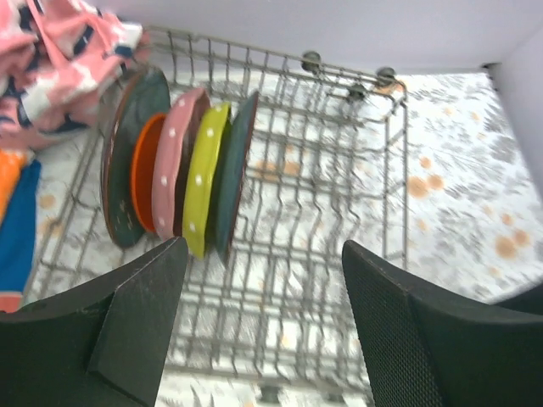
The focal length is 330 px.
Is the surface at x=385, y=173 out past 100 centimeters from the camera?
no
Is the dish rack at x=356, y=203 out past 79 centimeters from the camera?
no
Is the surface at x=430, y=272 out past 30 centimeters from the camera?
yes
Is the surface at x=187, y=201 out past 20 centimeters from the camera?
yes
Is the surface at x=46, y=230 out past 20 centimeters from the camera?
yes
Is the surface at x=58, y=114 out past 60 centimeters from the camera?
no
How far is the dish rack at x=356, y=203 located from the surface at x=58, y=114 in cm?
The Euclidean distance from the dish rack at x=356, y=203 to the surface at x=58, y=114 measures 44.3 centimeters.
